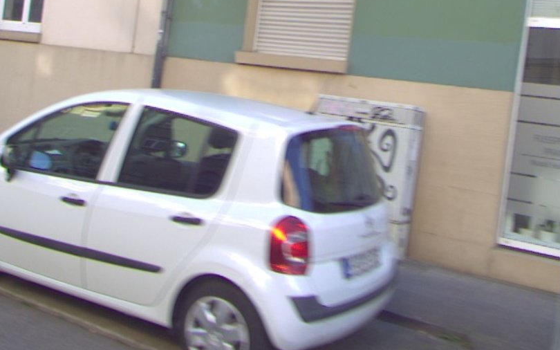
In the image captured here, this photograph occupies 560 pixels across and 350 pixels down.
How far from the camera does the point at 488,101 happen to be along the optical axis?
273 inches

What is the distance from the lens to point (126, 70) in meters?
9.60

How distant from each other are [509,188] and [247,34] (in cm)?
368

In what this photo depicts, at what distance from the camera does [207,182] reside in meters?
4.10

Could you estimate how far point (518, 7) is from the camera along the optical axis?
6770mm

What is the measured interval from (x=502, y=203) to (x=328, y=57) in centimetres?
263

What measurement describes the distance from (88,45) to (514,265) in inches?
263

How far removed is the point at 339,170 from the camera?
4792mm

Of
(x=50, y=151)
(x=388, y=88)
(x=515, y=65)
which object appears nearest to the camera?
(x=50, y=151)

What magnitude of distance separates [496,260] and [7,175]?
184 inches

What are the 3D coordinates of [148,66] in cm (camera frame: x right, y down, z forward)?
(-180, -144, 936)

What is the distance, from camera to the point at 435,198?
7235 millimetres

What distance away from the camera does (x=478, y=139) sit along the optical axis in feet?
22.9

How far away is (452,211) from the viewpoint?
714 cm

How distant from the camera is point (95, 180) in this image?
459cm

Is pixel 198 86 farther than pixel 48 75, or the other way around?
pixel 48 75

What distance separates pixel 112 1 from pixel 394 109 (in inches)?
194

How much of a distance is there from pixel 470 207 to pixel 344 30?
2508mm

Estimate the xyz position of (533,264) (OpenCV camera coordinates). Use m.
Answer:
(2.49, 0.84, 6.76)

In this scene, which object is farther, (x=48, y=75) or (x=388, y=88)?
(x=48, y=75)

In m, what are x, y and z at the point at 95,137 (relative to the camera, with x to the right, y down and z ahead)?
(-1.18, -0.24, 4.37)

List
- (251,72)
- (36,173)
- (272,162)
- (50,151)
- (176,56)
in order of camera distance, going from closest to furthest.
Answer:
(272,162) < (36,173) < (50,151) < (251,72) < (176,56)

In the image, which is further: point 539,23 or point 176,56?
point 176,56
